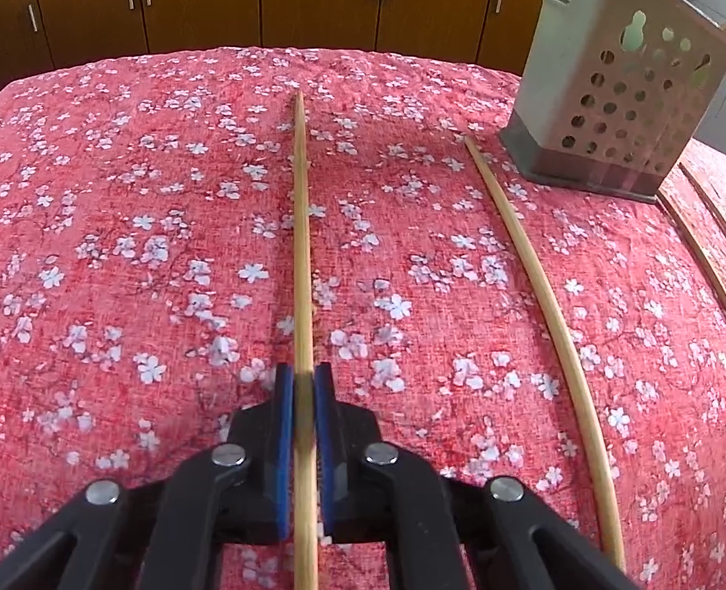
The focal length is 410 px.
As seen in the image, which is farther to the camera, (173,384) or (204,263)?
(204,263)

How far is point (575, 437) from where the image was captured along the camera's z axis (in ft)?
0.43

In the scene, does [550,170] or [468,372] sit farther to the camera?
[550,170]

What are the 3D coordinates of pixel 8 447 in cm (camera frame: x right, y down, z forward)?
(-12.0, 5.6, 9.3)

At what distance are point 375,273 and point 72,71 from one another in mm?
335

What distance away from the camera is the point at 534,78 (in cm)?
20.2

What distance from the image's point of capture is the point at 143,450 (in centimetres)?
10.8

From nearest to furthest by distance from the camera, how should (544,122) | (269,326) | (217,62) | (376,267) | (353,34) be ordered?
(269,326) < (376,267) < (544,122) < (217,62) < (353,34)

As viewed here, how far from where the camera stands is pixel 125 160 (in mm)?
187

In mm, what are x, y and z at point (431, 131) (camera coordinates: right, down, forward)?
(45, -102, 239)

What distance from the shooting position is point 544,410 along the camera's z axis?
0.14 meters

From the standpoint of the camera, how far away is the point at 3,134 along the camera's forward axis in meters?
0.19

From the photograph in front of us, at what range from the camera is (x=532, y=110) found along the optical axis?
0.21 m

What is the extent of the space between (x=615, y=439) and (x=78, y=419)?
7.84 inches

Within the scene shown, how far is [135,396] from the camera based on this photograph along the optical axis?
117mm

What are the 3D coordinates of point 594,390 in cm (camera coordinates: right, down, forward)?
(9.7, 3.9, 14.6)

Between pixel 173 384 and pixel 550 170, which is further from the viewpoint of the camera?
pixel 550 170

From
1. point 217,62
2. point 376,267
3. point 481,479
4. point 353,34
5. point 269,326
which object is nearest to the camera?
point 481,479

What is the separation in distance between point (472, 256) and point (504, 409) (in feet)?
0.23

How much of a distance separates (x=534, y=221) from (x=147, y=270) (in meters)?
0.19

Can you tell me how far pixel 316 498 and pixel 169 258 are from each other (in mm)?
110

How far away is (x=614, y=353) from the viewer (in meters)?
0.16

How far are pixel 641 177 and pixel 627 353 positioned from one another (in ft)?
0.47
